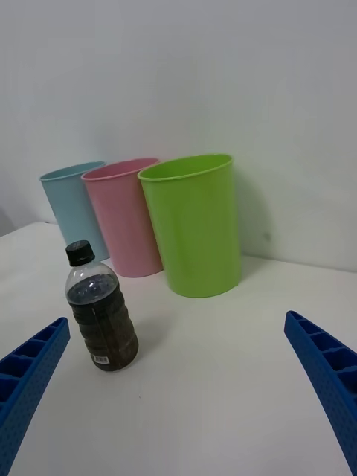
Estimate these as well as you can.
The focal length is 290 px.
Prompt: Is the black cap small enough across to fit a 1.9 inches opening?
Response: yes

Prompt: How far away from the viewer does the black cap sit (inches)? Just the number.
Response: 13.8

